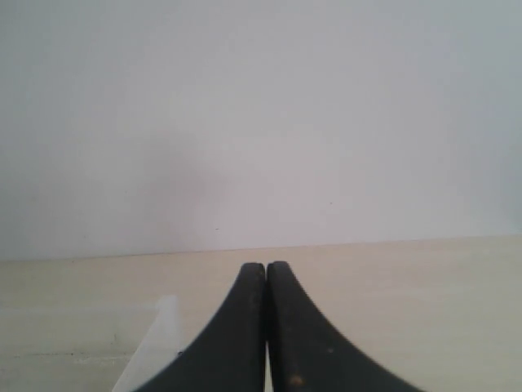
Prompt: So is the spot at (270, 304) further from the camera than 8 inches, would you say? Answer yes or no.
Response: no

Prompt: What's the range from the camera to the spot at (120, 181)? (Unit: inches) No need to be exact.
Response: ~28 inches

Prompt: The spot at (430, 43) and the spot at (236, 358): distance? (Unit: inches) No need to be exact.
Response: ~26 inches

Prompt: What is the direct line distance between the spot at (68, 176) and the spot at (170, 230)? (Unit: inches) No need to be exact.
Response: ~8 inches

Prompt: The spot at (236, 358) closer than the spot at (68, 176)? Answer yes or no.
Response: yes

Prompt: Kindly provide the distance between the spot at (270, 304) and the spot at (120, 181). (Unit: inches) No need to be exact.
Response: ~26 inches

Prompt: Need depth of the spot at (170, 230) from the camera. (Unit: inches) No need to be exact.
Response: ~29 inches

